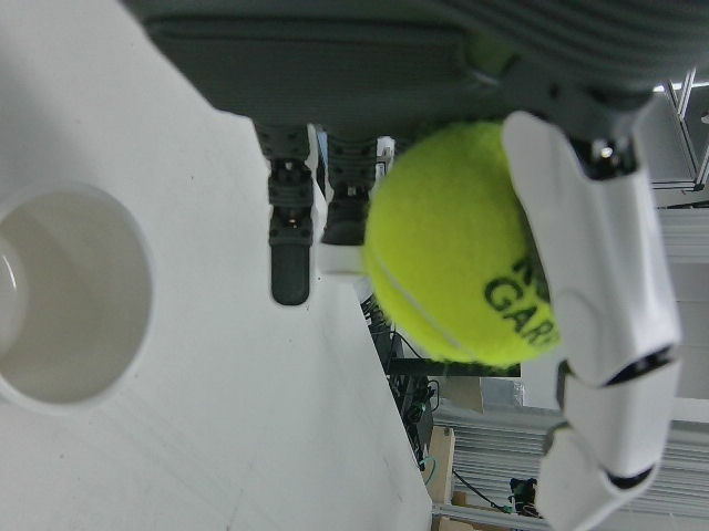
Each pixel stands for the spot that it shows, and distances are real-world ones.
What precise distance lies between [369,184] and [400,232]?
0.073 metres

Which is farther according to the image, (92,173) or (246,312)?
(246,312)

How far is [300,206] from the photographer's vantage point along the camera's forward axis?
0.186 m

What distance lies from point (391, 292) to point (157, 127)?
34.1 cm

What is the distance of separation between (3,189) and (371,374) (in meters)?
0.745

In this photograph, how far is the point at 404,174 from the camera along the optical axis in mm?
110

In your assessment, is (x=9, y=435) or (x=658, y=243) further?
(x=9, y=435)

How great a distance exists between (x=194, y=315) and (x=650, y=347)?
41.0 centimetres

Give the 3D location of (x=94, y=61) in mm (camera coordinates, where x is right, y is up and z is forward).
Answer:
(-170, 133, 330)

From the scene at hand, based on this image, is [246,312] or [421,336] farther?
[246,312]

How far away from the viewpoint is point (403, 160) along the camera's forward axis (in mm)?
112

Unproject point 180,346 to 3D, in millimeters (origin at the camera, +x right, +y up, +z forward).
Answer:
(-147, -68, 427)

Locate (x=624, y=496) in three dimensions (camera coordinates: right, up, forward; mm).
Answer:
(50, -43, 94)

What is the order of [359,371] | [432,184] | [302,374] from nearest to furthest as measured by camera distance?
[432,184]
[302,374]
[359,371]

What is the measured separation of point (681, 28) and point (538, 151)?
24 mm

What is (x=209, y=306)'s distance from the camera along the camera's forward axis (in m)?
0.465

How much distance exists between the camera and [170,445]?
0.428 m

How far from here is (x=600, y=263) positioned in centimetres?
7.9

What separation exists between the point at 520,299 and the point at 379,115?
46mm

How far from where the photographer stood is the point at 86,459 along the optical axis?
1.135 feet

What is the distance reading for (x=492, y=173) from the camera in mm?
101

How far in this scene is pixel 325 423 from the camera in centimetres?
74.3

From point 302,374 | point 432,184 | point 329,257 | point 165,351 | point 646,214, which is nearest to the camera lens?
point 646,214
